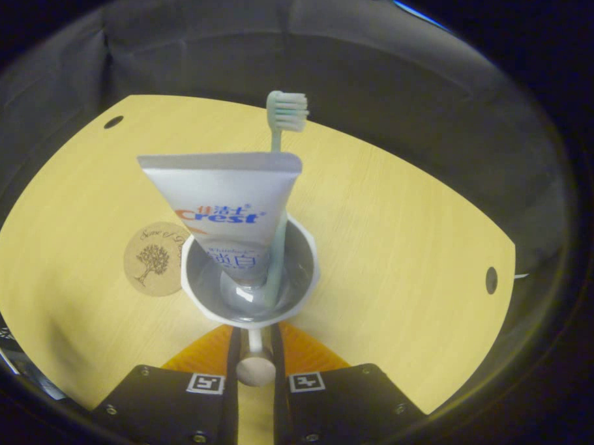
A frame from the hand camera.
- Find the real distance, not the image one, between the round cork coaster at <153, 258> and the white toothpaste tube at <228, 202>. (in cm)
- Approx. 18.0 centimeters
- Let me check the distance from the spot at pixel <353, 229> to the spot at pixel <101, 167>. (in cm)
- Approx. 40.9 centimeters
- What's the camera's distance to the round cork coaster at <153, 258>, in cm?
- Approx. 17.3 centimeters
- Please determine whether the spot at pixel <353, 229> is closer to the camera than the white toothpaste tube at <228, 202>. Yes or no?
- No
